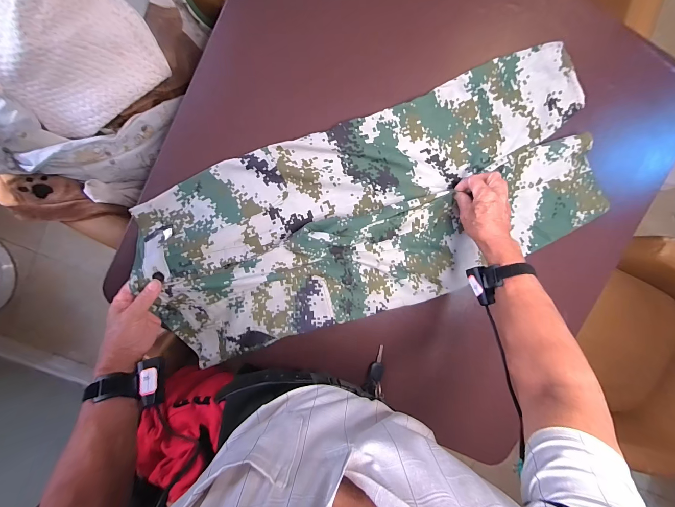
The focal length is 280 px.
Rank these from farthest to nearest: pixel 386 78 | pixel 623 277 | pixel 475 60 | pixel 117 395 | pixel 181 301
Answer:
pixel 623 277
pixel 386 78
pixel 475 60
pixel 181 301
pixel 117 395

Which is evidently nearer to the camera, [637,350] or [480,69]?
[480,69]

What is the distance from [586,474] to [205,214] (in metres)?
0.634

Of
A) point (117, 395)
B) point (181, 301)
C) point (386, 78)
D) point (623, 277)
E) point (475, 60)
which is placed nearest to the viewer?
point (117, 395)

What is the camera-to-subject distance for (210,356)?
56.7 centimetres

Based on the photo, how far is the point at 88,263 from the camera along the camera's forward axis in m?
1.310

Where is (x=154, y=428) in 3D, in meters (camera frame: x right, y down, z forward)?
(-0.487, 0.465, 0.757)

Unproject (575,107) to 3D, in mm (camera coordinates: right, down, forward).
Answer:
(484, -296, 577)

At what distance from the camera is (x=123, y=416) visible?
0.416 meters

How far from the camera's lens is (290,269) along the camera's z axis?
0.562 metres

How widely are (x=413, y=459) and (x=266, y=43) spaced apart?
2.406 feet

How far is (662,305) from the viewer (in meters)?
1.017

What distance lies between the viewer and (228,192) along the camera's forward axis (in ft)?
1.851

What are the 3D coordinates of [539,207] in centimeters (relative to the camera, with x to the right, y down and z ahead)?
(43.6, -10.0, 61.2)

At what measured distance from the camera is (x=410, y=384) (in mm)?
710

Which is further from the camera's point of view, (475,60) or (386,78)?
(386,78)

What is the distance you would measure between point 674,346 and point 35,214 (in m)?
1.964

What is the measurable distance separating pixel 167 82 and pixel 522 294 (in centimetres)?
85.9

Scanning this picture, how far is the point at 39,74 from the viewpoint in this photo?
55.4cm

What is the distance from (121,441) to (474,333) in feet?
2.145

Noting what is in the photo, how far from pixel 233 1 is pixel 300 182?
13.96 inches

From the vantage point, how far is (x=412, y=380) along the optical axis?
707mm
